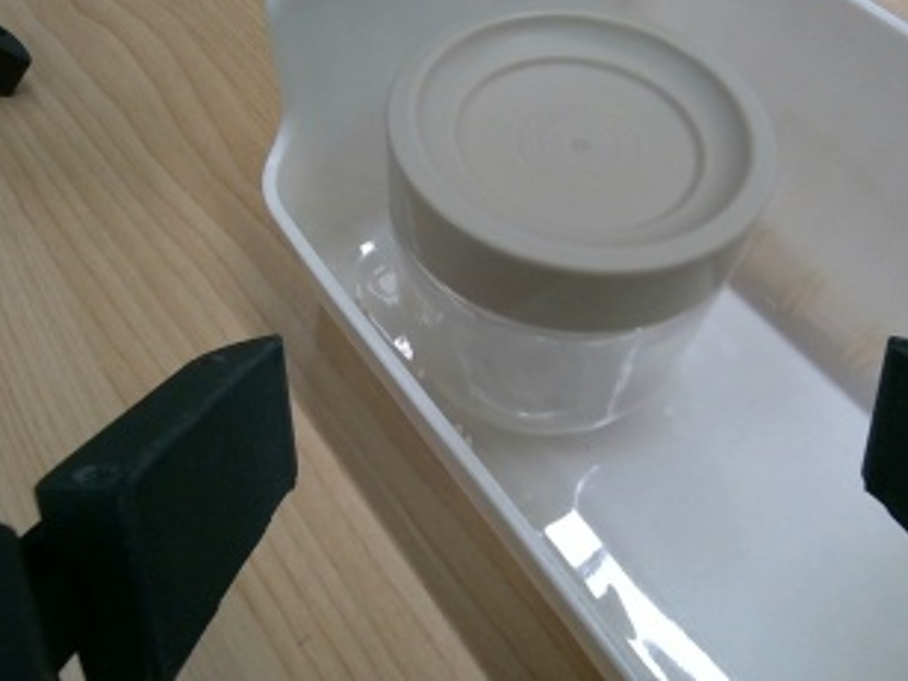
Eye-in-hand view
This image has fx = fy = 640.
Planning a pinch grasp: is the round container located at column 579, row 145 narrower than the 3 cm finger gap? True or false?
false
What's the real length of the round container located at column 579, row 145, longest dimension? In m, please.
approx. 0.103 m
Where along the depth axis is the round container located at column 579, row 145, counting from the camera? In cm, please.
approx. 13.2 cm
